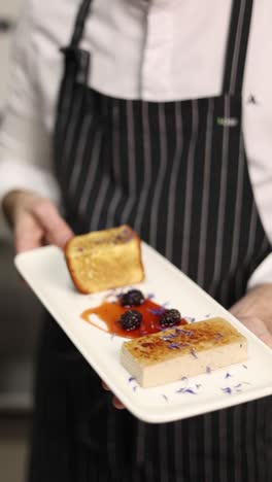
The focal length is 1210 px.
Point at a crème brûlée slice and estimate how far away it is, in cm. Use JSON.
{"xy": [183, 351], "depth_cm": 95.9}
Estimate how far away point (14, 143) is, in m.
1.372
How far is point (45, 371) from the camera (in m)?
1.285
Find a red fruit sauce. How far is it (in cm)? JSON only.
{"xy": [119, 310], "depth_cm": 109.1}
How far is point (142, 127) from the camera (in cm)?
119.9
